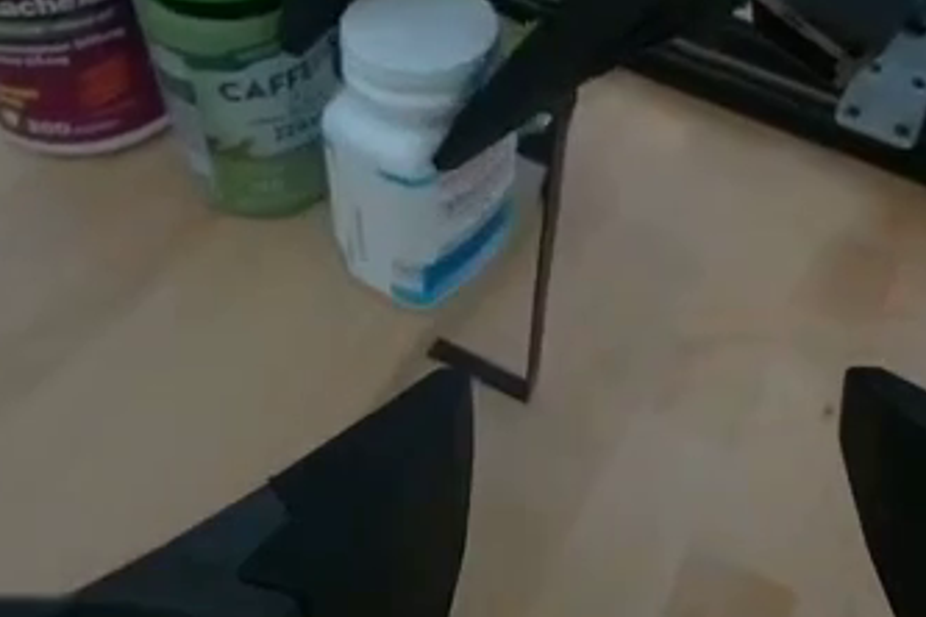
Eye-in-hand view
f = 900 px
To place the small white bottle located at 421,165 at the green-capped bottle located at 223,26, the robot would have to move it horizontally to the left in the image.
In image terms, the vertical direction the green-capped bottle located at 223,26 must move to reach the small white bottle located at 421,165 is down.
